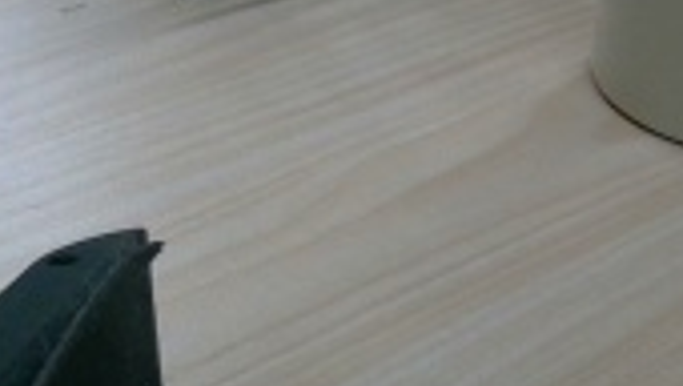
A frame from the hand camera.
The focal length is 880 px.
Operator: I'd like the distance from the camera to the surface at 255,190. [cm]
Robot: 22.5 cm
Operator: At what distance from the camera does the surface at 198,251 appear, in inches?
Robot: 8.2 in
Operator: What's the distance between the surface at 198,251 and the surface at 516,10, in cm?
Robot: 14.9 cm
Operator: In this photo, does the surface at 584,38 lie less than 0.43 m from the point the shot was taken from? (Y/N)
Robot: Y
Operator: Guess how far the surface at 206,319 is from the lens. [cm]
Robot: 19.1 cm
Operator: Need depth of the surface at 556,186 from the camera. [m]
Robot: 0.222 m
